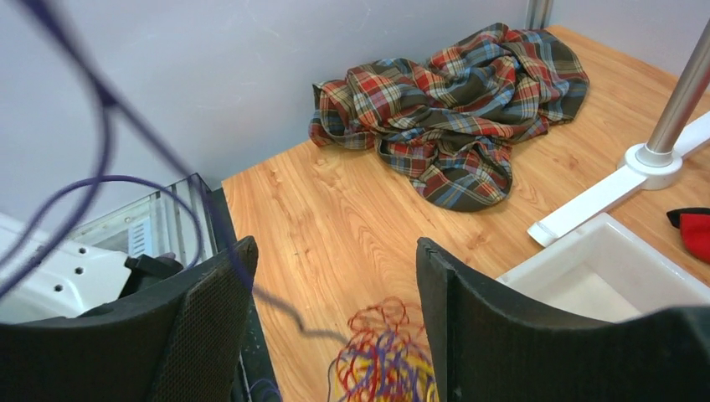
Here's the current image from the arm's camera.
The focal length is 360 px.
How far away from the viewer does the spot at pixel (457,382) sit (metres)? Around 0.091 m.
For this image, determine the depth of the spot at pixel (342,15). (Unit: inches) Around 22.3 in.
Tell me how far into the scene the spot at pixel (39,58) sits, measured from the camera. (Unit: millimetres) Around 450 mm.
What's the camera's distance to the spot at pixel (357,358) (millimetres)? Around 389 mm.
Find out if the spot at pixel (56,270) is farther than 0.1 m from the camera Yes.
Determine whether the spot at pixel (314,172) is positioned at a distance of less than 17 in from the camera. No.
